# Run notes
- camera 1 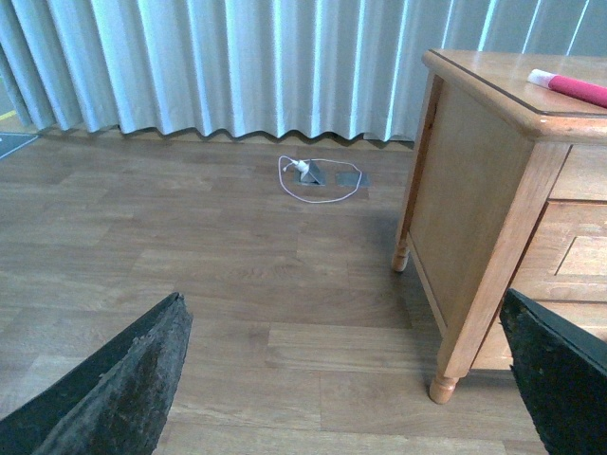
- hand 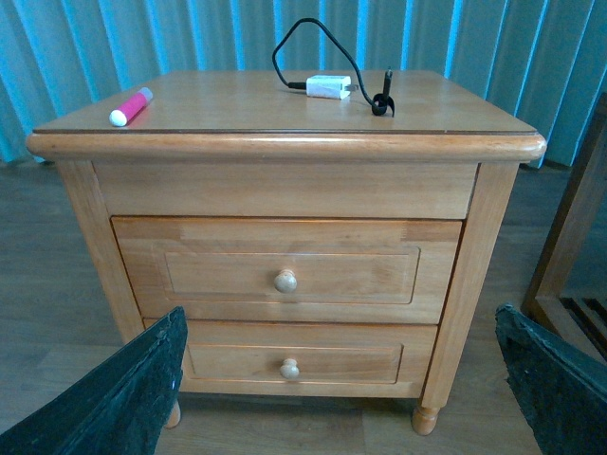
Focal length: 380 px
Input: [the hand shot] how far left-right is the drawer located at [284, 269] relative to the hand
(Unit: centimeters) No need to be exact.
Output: 3 centimeters to the left
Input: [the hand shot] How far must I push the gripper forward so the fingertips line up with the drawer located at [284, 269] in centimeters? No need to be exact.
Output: 27 centimeters
